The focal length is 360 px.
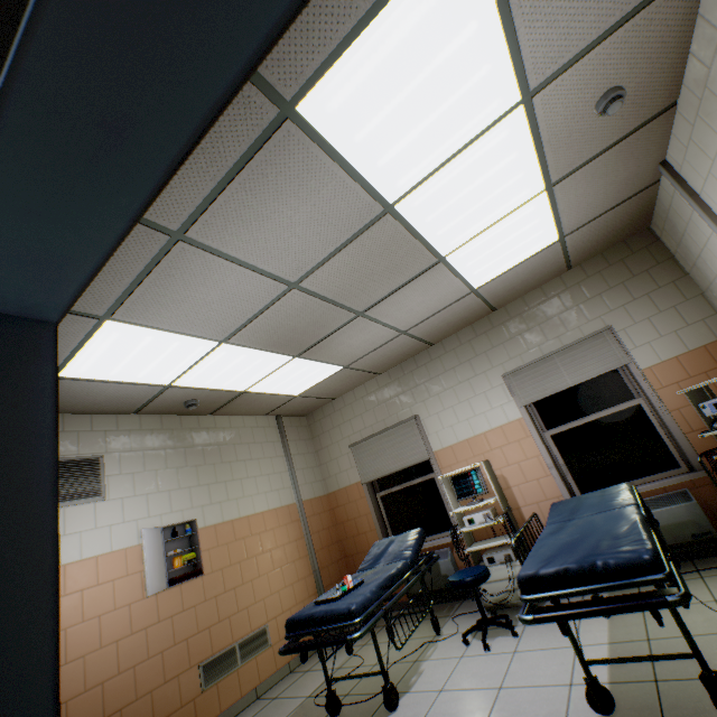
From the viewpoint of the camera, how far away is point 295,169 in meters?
2.05

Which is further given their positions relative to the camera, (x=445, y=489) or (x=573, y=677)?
(x=445, y=489)

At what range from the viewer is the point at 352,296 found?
11.3ft

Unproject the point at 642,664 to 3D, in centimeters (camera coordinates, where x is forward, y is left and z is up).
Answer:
(235, -186, -201)

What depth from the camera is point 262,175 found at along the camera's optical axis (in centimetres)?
202

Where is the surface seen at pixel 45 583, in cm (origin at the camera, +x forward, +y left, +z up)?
(61, 53, -38)

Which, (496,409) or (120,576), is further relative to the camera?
(496,409)

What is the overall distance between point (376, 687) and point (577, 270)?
4.99m

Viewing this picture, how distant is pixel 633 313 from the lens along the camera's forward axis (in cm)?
412

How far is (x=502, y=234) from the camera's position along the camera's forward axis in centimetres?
332

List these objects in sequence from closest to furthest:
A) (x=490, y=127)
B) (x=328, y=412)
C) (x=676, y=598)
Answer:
(x=676, y=598) < (x=490, y=127) < (x=328, y=412)

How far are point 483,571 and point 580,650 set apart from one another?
1365mm

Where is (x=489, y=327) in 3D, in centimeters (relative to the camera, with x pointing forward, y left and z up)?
(503, -183, 43)

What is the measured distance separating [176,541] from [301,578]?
1.93 m

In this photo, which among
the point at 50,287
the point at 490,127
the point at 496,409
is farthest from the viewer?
the point at 496,409

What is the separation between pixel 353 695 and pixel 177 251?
4025 millimetres

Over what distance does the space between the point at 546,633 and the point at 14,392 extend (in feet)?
13.5

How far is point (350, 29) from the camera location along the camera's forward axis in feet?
5.03

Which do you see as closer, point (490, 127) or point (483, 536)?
point (490, 127)

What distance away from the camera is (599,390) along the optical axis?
4348mm

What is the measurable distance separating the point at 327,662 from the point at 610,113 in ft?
19.1

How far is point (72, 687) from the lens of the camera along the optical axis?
2.90 metres

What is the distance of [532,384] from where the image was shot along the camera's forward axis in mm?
4539
